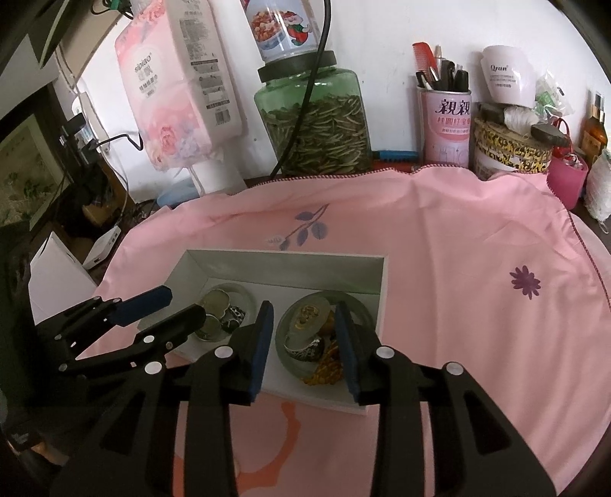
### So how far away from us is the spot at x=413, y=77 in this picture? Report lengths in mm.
~206 mm

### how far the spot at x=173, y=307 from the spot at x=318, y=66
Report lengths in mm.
~264 mm

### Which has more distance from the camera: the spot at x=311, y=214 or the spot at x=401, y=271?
The spot at x=311, y=214

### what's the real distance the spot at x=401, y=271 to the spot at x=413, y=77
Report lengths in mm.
~235 mm

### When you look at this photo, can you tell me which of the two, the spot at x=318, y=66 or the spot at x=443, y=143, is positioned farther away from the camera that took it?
The spot at x=443, y=143

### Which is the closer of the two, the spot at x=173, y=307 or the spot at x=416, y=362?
The spot at x=416, y=362

